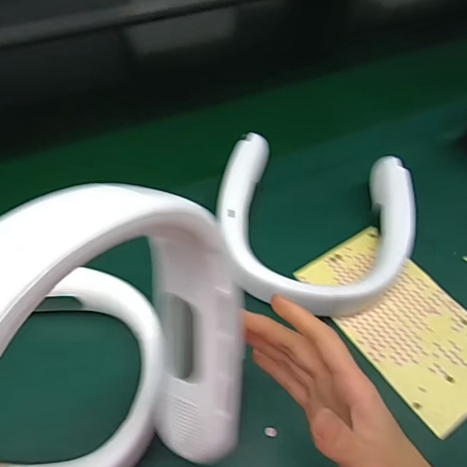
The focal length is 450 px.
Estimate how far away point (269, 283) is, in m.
0.431
